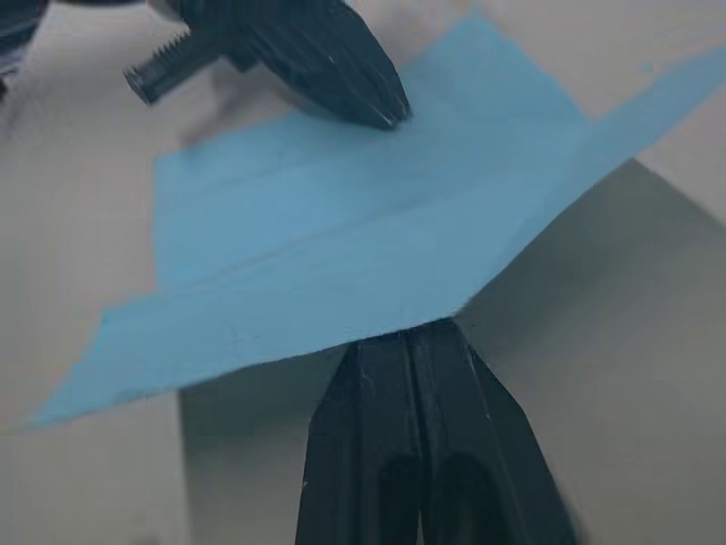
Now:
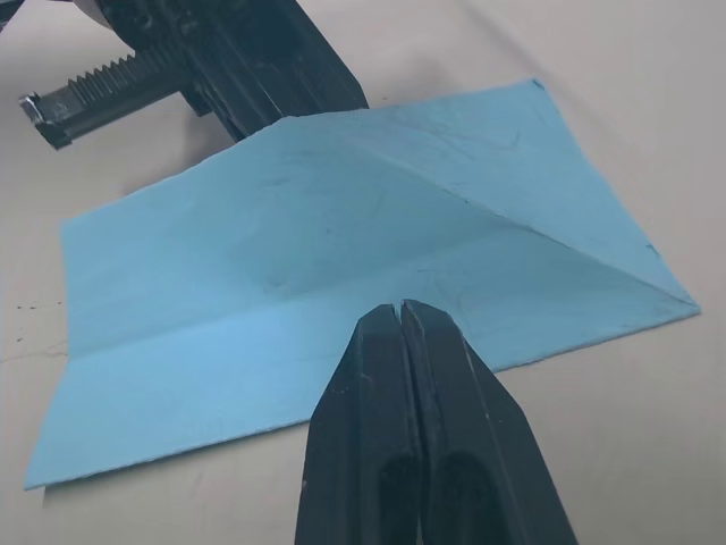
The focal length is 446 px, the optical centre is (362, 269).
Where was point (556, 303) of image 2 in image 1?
[500, 139]
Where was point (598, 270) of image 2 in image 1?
[527, 115]
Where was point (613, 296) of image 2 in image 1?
[538, 130]
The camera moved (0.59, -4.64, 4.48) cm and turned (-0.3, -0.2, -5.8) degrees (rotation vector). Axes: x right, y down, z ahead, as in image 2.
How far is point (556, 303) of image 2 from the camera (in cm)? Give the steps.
Match in image 1: (500, 139)
Lens distortion: small
Without the rotation = (500, 139) rotated by (0.3, 0.2, 5.8) degrees = (514, 151)
Parallax in y = 151 - 303 = -152 px
Pixels from centre = 151 - 269 = -118 px
Depth = (focal length * move down - pixels from centre * move ahead) / parallax = (446 * (-4.64) - (-118) * 4.48) / (-152) = (-2069.44 - (-528.64)) / (-152) = -1540.8 / (-152) = 10.1 cm
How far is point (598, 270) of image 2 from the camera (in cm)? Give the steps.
Match in image 1: (527, 115)
Lens distortion: small
Without the rotation = (527, 115) rotated by (0.3, 0.2, 5.8) degrees = (544, 130)
Parallax in y = 130 - 270 = -140 px
Pixels from centre = 130 - 269 = -139 px
Depth = (focal length * move down - pixels from centre * move ahead) / parallax = (446 * (-4.64) - (-139) * 4.48) / (-140) = (-2069.44 - (-622.72)) / (-140) = -1446.72 / (-140) = 10.3 cm
